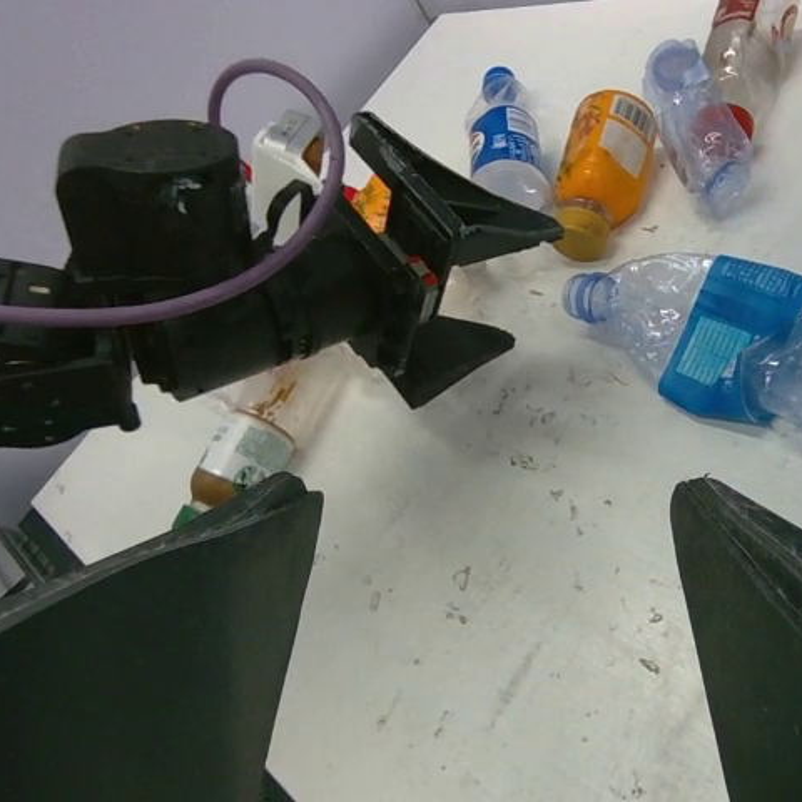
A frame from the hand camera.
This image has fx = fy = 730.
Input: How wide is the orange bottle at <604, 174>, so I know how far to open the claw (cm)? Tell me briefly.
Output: Measured across, the orange bottle at <604, 174> comes to 6.1 cm.
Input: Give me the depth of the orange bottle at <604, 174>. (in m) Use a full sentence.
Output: The estimated depth of the orange bottle at <604, 174> from the camera is 0.495 m.
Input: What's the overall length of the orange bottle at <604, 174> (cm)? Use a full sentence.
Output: Based on the photo, the length of the orange bottle at <604, 174> is estimated at 12.4 cm.
